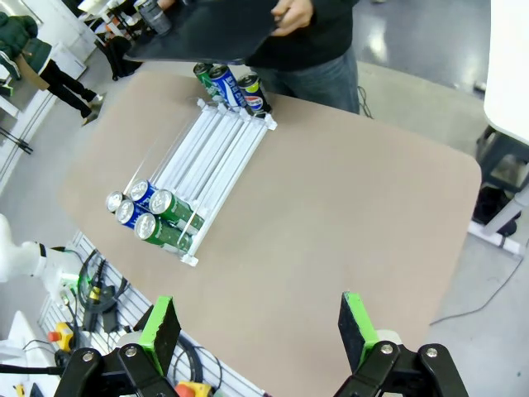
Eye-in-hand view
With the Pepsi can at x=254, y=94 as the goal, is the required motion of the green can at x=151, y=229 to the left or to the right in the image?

Right.

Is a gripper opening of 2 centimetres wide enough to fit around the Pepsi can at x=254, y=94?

No.

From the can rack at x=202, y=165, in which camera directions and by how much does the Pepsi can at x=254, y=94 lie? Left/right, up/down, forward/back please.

Right by 12.7 centimetres, up by 14.8 centimetres, back by 7.7 centimetres.

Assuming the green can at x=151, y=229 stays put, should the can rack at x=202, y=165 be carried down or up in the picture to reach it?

Down.

